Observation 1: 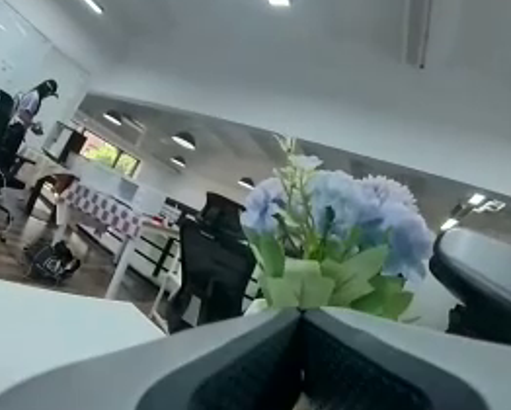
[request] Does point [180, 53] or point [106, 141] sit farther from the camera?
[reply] Point [106, 141]
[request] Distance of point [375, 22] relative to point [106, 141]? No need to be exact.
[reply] 529 cm
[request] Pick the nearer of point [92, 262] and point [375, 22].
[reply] Point [375, 22]
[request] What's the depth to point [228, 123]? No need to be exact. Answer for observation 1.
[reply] 380 cm
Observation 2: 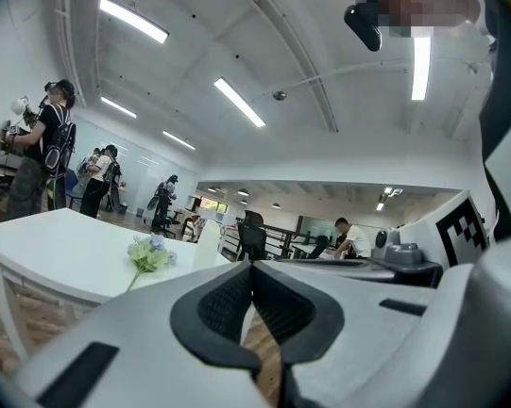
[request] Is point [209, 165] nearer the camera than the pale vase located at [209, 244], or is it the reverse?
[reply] The pale vase located at [209, 244]
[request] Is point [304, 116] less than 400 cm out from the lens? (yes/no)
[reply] Yes
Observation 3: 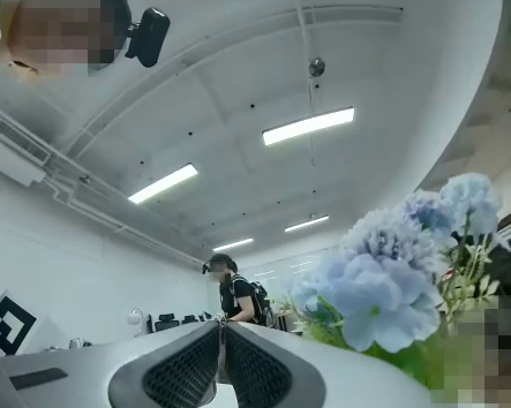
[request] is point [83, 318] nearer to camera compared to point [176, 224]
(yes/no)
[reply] Yes
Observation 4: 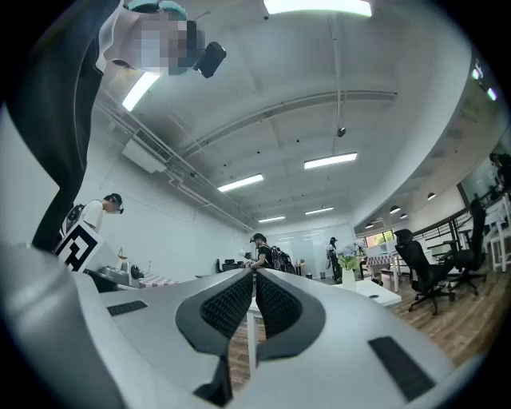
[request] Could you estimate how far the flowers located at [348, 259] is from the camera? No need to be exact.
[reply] 53 cm
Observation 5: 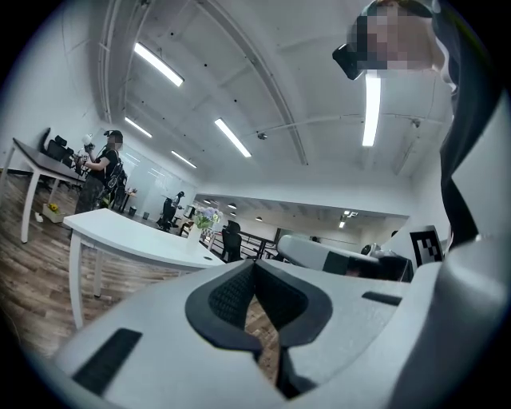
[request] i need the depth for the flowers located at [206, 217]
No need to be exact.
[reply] 71 cm
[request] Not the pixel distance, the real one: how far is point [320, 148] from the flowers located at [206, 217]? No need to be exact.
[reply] 337 cm
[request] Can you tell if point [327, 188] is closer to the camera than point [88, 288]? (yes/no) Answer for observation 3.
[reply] No
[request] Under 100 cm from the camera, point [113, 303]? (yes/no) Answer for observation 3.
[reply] No
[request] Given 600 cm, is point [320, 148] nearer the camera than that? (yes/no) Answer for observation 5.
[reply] Yes
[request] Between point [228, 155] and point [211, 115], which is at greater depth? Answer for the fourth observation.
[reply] Point [228, 155]
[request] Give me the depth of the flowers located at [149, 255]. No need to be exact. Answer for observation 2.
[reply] 37 cm
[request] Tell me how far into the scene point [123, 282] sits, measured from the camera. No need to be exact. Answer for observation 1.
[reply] 308 cm
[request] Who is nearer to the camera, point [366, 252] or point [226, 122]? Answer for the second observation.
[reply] Point [366, 252]
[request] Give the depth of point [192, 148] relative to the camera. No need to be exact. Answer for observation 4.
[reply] 265 cm
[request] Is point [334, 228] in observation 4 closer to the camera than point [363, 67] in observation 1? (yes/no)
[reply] No
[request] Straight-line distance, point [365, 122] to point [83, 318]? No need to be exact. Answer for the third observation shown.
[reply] 638 cm
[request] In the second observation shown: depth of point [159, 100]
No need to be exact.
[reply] 338 cm
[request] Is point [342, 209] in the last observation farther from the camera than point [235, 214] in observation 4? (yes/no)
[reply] No
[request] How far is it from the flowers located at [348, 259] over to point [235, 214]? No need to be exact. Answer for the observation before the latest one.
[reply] 547 cm
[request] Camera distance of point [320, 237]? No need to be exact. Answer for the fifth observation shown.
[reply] 546 cm
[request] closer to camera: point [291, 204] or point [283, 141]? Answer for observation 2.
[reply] Point [283, 141]
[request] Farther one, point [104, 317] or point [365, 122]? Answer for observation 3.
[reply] Point [365, 122]
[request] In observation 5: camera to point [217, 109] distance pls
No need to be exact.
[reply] 283 cm
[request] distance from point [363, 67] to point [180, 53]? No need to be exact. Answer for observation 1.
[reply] 299 cm
